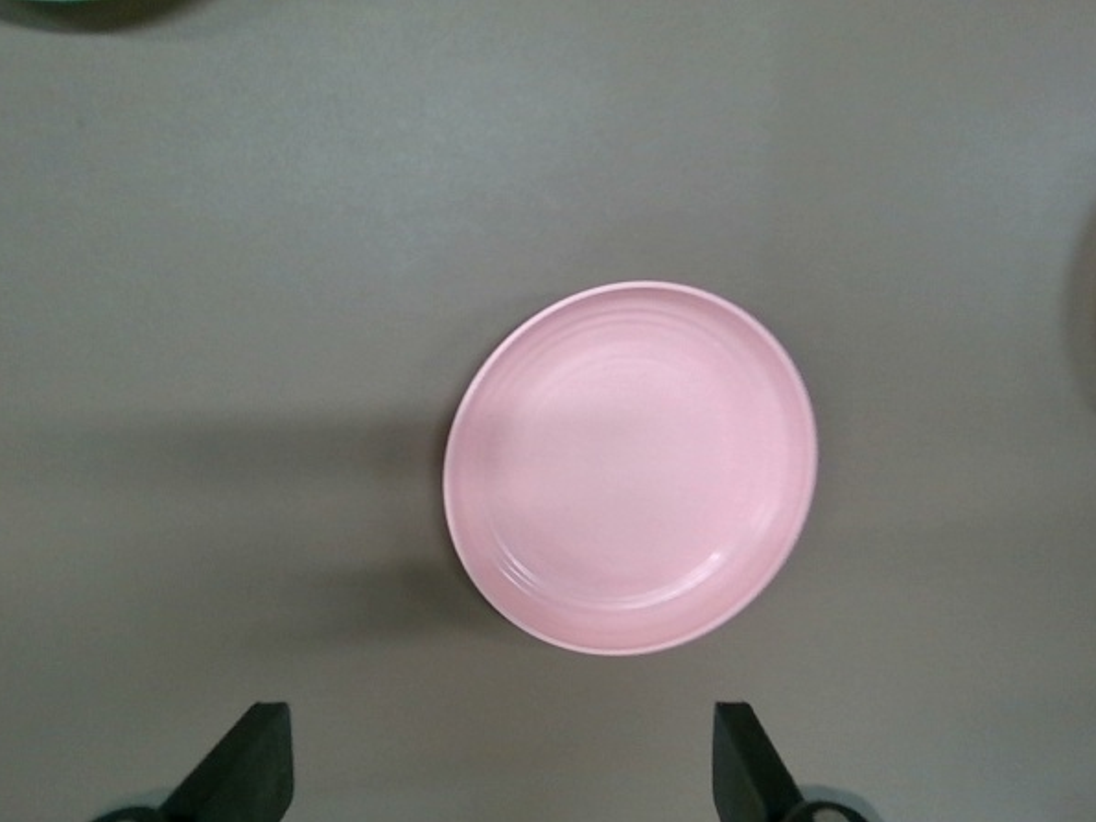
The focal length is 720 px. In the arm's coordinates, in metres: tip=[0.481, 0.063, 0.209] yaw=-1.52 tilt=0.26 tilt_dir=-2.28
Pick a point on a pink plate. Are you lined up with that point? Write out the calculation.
Pink plate: at (630, 454)
Where the gripper would land: (452, 475)
Error right in the picture ≈ 0.096 m
Error up in the picture ≈ -0.002 m
Picture right, in the arm's axes = (cos(yaw), sin(yaw)) = (cos(-1.52), sin(-1.52)) = (0.051, -0.999)
Picture up, in the arm's axes = (-sin(yaw), cos(yaw)) = (0.999, 0.051)
Move = error right × picture right + error up × picture up = 0.096 × (0.051, -0.999) + (-0.002) × (0.999, 0.051) = (0.003, -0.096) m
New position = tip + move = (0.481, 0.063) + (0.003, -0.096) = (0.484, -0.033) m
Length of the move = √(0.003² + (-0.096)²) = 0.096 m
Lined up (within 0.02 m)? 0.096 ≥ 0.02, so no
